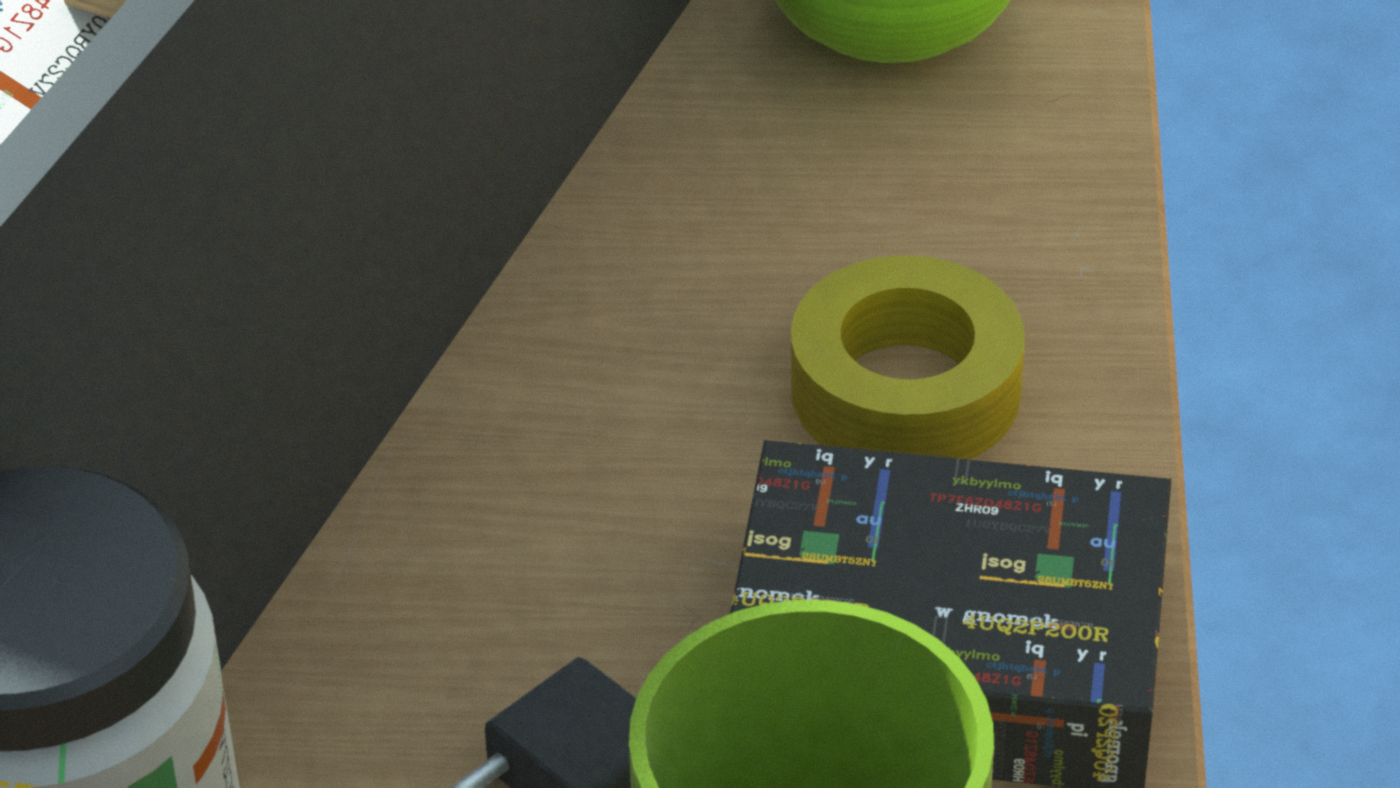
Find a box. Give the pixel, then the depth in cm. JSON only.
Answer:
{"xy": [986, 586], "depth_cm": 79.2}

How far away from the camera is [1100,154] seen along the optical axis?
3.083ft

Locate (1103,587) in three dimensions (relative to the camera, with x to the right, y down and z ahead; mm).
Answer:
(88, 42, 791)

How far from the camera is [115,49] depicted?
70.4 cm

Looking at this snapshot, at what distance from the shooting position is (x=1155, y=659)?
0.776 metres

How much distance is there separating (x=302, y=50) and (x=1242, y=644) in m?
1.265

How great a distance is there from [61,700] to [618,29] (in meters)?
0.353

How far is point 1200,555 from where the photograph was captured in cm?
200.6

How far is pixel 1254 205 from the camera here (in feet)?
7.271

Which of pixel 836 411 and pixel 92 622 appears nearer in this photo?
pixel 92 622

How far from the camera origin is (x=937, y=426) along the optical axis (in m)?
0.848

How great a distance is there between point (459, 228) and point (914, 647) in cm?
21.7

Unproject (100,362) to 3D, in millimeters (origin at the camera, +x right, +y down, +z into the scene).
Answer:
(-118, -6, 719)

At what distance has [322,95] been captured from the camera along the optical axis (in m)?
0.783

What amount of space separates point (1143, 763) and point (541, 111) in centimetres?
23.9

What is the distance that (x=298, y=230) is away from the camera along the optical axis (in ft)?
2.592

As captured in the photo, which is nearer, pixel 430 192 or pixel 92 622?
pixel 92 622

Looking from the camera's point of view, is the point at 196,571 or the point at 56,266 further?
the point at 196,571
